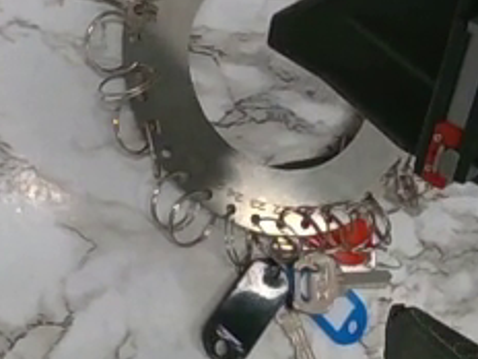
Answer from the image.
physical length of the black-tagged key: 0.046 meters.
the black-tagged key grip opening: 0.020 meters.
